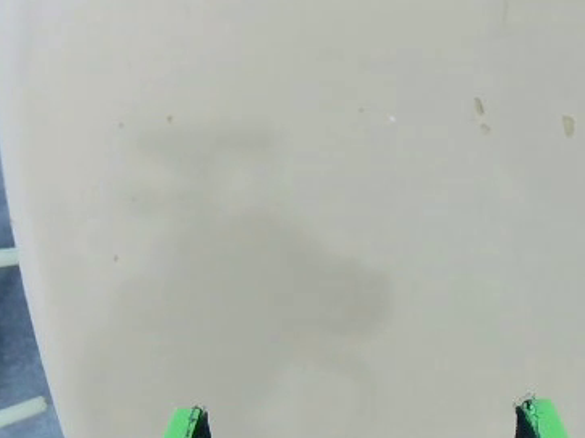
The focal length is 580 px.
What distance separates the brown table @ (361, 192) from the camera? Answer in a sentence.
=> Looking through the camera, the brown table @ (361, 192) is about 34.8 centimeters away.
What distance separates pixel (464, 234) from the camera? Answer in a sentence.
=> Looking through the camera, pixel (464, 234) is about 34.3 centimeters away.
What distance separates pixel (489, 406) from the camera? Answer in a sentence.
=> Looking through the camera, pixel (489, 406) is about 34.7 centimeters away.
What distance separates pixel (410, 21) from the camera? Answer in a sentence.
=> Looking through the camera, pixel (410, 21) is about 33.9 centimeters away.
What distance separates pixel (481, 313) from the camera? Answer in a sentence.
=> Looking through the camera, pixel (481, 313) is about 34.4 centimeters away.
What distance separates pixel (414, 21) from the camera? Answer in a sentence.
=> Looking through the camera, pixel (414, 21) is about 33.8 centimeters away.
